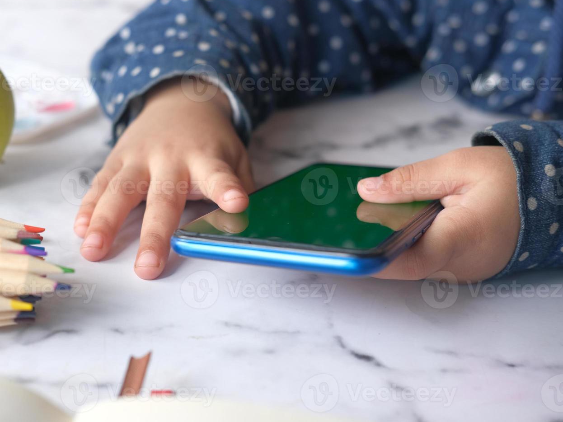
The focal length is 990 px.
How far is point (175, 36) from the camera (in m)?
0.571
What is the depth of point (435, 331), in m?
0.386
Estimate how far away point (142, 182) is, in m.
0.477
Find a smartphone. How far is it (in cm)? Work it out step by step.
Pixel: (311, 225)
Edge pixels: (171, 239), (442, 209)
Span in the image = sqrt((442 - 171)**2 + (239 - 209)**2) = 273 px
Actual span ~ 10.5 cm
Depth = focal length * actual span / span in the image = 990 * 10.5 / 273 = 38.1 cm
